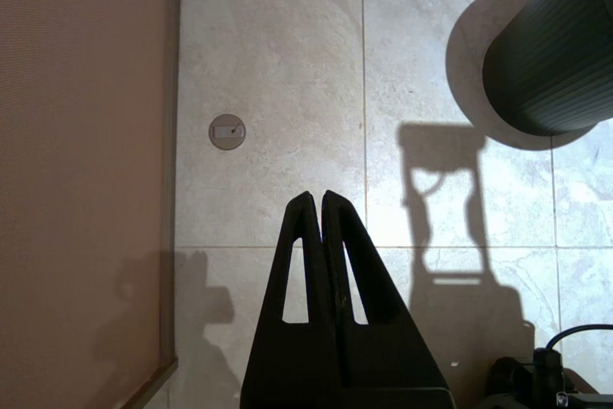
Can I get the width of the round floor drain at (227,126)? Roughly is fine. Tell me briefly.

Roughly 6 cm.

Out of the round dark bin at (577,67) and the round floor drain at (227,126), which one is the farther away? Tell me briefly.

My answer is the round floor drain.

